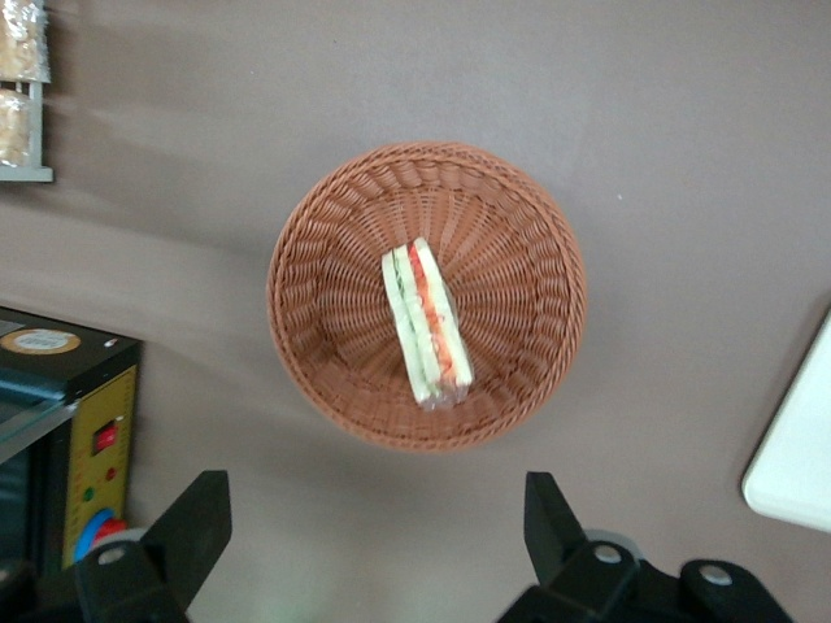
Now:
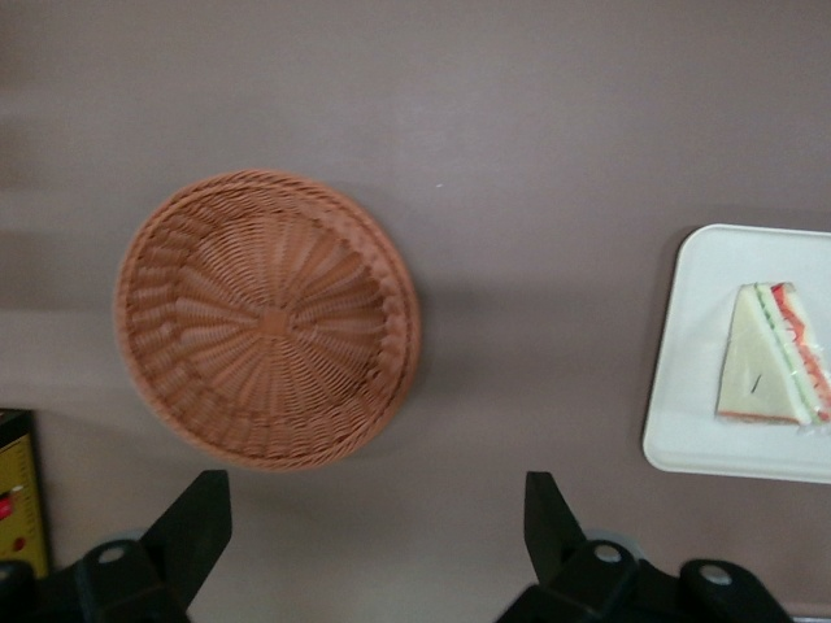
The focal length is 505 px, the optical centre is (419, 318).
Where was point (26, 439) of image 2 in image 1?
[134, 370]
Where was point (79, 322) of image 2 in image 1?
[213, 260]
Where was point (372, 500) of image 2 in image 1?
[467, 490]
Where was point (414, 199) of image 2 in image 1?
[592, 205]
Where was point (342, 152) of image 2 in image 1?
[533, 143]
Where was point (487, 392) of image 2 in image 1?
[609, 407]
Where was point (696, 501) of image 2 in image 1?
[776, 546]
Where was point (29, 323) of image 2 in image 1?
[159, 251]
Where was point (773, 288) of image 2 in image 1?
out of view
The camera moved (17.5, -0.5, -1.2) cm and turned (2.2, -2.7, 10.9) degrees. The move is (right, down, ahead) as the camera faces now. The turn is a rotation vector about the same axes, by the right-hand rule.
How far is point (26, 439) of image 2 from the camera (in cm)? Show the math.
Match in image 1: (134, 370)
Lens distortion: small
Without the rotation = (134, 370) rotated by (-2.2, 2.7, -10.9) degrees = (179, 438)
Parallax in x = 179 − 26 = 153 px
Pixels from centre = 179 − 419 = -240 px
Depth = (focal length × move right − pixels from centre × move ahead) ÷ parallax = (505 × 17.5 − (-240) × (-1.2)) ÷ 153 = (8837.5 − 288) ÷ 153 = 8549.5 ÷ 153 = 55.9 cm
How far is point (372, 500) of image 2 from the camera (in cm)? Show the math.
Match in image 1: (467, 490)
Lens distortion: small
Without the rotation = (467, 490) rotated by (-2.2, 2.7, -10.9) degrees = (526, 498)
Parallax in x = 526 − 372 = 154 px
Pixels from centre = 526 − 419 = 107 px
Depth = (focal length × move right − pixels from centre × move ahead) ÷ parallax = (505 × 17.5 − 107 × (-1.2)) ÷ 154 = (8837.5 − (-128.4)) ÷ 154 = 8965.9 ÷ 154 = 58.2 cm
